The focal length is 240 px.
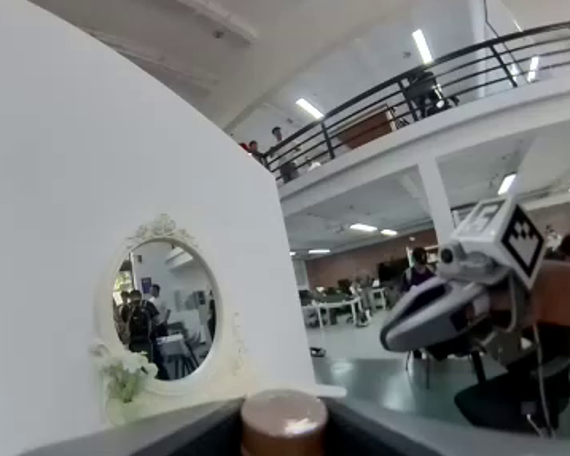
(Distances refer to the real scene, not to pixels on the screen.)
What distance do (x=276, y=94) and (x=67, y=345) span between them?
5.201 meters

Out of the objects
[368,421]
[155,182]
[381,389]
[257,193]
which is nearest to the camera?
[368,421]

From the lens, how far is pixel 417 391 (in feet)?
6.109

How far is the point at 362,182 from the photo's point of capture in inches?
135.06

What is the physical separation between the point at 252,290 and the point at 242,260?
179 millimetres

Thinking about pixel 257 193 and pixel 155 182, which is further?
pixel 257 193

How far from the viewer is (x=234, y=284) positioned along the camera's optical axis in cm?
120.5

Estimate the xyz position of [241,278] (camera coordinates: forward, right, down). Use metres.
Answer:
(1.260, -0.237, 0.268)

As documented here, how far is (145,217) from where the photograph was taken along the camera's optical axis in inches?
38.28

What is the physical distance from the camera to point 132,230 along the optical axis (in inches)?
34.69

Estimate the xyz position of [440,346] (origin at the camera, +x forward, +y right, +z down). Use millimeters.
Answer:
(219, 175, 123)

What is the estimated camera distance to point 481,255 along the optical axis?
216 mm

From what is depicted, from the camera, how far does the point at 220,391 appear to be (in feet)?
2.981

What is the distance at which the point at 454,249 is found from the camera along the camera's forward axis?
251mm

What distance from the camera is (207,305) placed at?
108.6 centimetres

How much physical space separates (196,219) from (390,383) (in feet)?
8.610

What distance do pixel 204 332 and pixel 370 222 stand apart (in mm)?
4813

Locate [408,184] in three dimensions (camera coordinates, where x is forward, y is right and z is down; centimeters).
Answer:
(344.3, 181.9, -69.8)

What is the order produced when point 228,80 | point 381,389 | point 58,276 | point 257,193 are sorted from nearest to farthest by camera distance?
point 58,276, point 257,193, point 381,389, point 228,80

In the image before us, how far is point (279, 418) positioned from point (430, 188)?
3.026m

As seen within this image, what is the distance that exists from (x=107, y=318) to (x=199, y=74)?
4.754m

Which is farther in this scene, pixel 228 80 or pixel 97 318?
pixel 228 80
